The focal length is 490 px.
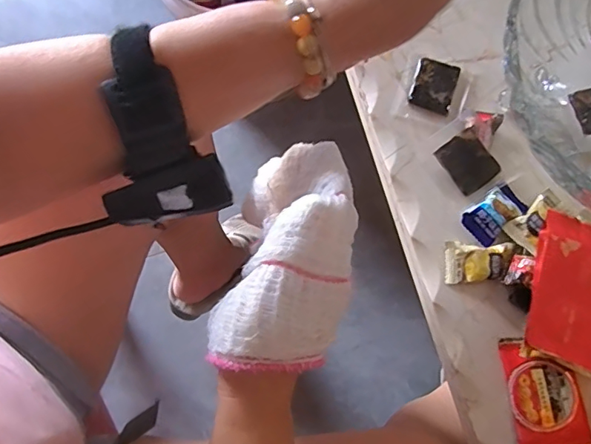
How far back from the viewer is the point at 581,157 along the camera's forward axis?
13.40 inches

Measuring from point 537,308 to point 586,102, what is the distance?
0.150 metres

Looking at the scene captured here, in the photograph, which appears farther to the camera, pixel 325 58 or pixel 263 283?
pixel 325 58

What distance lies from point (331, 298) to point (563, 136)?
0.218 metres

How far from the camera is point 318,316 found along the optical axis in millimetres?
244

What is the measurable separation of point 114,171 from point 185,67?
0.080m

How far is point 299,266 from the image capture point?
0.767 feet

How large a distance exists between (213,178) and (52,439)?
7.86 inches

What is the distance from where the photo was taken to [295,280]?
233 mm

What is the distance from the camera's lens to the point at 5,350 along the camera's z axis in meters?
0.347

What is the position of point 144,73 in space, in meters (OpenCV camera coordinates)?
(-0.079, -0.077, 0.258)

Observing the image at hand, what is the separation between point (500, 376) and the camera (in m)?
0.330

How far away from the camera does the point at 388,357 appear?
772 mm

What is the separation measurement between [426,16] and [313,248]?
139 millimetres

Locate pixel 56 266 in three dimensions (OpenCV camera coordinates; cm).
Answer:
(-19.4, 3.7, 40.1)

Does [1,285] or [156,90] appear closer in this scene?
[156,90]

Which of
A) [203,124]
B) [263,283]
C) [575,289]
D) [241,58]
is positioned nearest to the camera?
[263,283]

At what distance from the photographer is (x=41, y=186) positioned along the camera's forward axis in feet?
0.961

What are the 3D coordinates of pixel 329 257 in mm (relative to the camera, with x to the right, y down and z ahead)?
(17, 18, 246)

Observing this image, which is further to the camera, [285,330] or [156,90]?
[156,90]

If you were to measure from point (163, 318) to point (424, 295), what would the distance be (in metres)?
0.574

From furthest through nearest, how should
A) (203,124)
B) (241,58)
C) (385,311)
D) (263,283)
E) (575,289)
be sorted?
(385,311), (575,289), (203,124), (241,58), (263,283)

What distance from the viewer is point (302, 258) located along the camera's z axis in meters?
0.233
